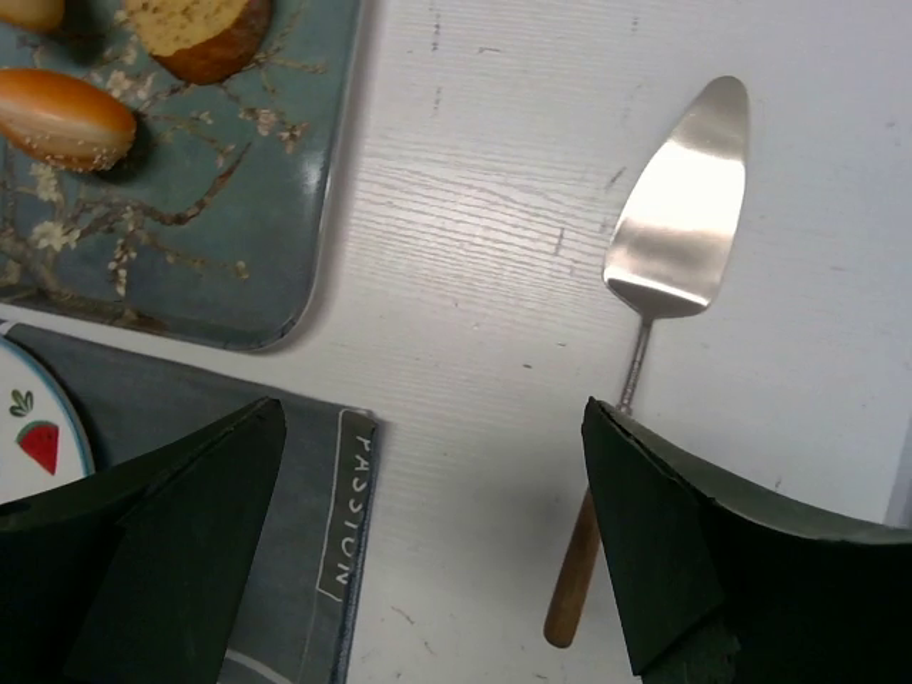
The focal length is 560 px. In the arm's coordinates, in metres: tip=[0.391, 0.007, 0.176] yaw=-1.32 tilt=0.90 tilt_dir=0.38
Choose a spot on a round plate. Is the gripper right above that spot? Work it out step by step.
Round plate: at (46, 455)
Going straight down, the gripper lands at: (494, 382)
Offset right in the picture: about -0.280 m
Offset up in the picture: about -0.049 m
Picture right, in the arm's axes = (cos(yaw), sin(yaw)) = (cos(-1.32), sin(-1.32)) = (0.248, -0.969)
Picture up, in the arm's axes = (-sin(yaw), cos(yaw)) = (0.969, 0.248)
Move = offset right * picture right + offset up * picture up = -0.280 * (0.248, -0.969) + (-0.049) * (0.969, 0.248) = (-0.117, 0.259) m
New position = tip + move = (0.391, 0.007) + (-0.117, 0.259) = (0.274, 0.266) m
Distance to move = sqrt((-0.117)^2 + 0.259^2) = 0.284 m
Lined up (within 0.02 m)? 0.284 >= 0.02, so no
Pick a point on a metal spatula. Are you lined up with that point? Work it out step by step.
Metal spatula: at (670, 248)
Going straight down, the gripper lands at: (494, 382)
Offset right in the picture: about 0.093 m
Offset up in the picture: about 0.071 m
Picture right, in the arm's axes = (cos(yaw), sin(yaw)) = (cos(-1.32), sin(-1.32)) = (0.248, -0.969)
Picture up, in the arm's axes = (-sin(yaw), cos(yaw)) = (0.969, 0.248)
Move = offset right * picture right + offset up * picture up = 0.093 * (0.248, -0.969) + 0.071 * (0.969, 0.248) = (0.092, -0.073) m
New position = tip + move = (0.391, 0.007) + (0.092, -0.073) = (0.483, -0.066) m
Distance to move = sqrt(0.092^2 + (-0.073)^2) = 0.117 m
Lined up (within 0.02 m)? 0.117 >= 0.02, so no
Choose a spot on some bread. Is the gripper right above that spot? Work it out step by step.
Bread: at (204, 42)
Going straight down, the gripper lands at: (494, 382)
Offset right in the picture: about -0.152 m
Offset up in the picture: about 0.183 m
Picture right, in the arm's axes = (cos(yaw), sin(yaw)) = (cos(-1.32), sin(-1.32)) = (0.248, -0.969)
Picture up, in the arm's axes = (-sin(yaw), cos(yaw)) = (0.969, 0.248)
Move = offset right * picture right + offset up * picture up = -0.152 * (0.248, -0.969) + 0.183 * (0.969, 0.248) = (0.140, 0.193) m
New position = tip + move = (0.391, 0.007) + (0.140, 0.193) = (0.531, 0.200) m
Distance to move = sqrt(0.140^2 + 0.193^2) = 0.238 m
Lined up (within 0.02 m)? 0.238 >= 0.02, so no
